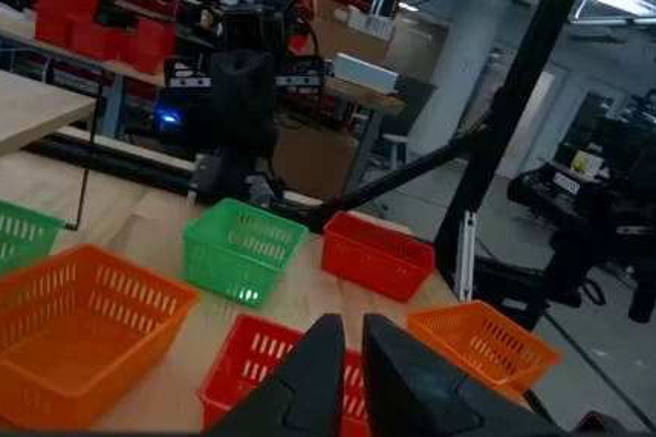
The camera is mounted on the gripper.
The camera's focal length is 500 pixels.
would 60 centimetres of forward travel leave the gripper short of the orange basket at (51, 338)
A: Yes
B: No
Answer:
B: No
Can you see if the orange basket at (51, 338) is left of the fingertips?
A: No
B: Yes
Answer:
B: Yes
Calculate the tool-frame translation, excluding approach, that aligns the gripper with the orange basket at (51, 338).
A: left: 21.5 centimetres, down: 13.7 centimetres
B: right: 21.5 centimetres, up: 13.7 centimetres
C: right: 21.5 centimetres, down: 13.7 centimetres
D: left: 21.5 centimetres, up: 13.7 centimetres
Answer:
A: left: 21.5 centimetres, down: 13.7 centimetres
